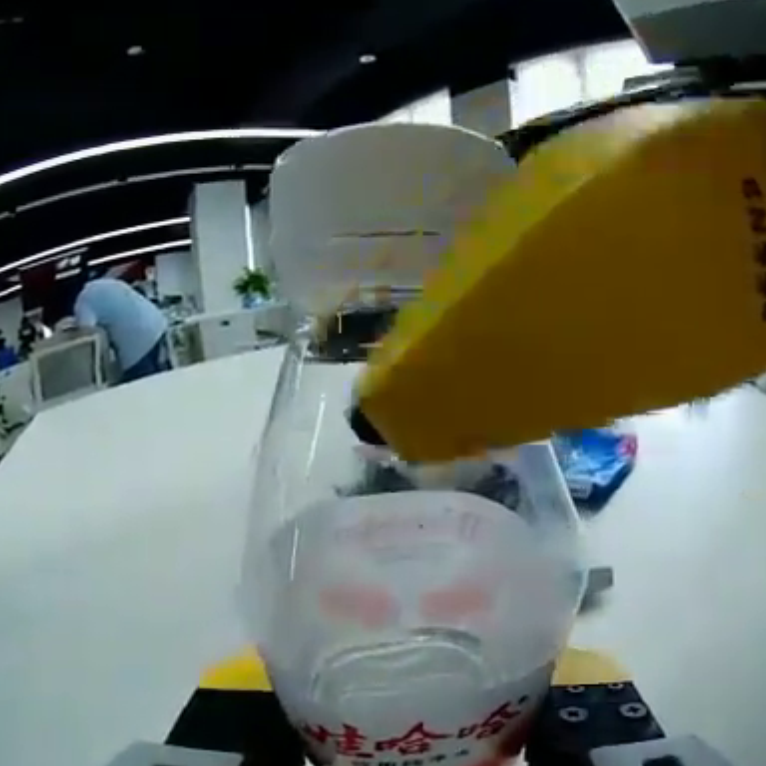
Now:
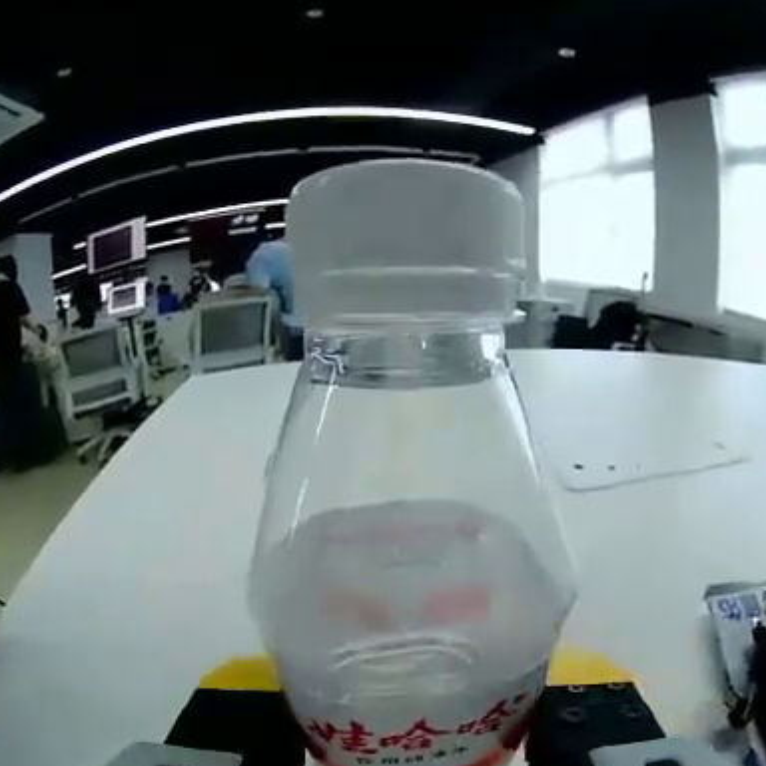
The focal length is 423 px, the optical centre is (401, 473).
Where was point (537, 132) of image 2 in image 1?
hidden
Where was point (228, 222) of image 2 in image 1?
[54, 266]
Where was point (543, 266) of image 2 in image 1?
hidden
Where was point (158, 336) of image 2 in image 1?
[0, 392]
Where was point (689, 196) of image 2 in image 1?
hidden
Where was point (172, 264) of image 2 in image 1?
[5, 316]
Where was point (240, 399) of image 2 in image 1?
[77, 420]
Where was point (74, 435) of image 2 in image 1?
out of view
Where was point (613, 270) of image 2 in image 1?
hidden
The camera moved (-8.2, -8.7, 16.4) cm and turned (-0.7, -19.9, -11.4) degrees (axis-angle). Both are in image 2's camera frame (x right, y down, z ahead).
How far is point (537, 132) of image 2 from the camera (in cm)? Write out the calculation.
In image 1: hidden, so can't triangulate
Depth: about 319.4 cm
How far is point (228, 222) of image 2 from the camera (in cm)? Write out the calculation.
In image 1: (54, 266)
Lens distortion: too large to triangulate
Depth: about 250.1 cm
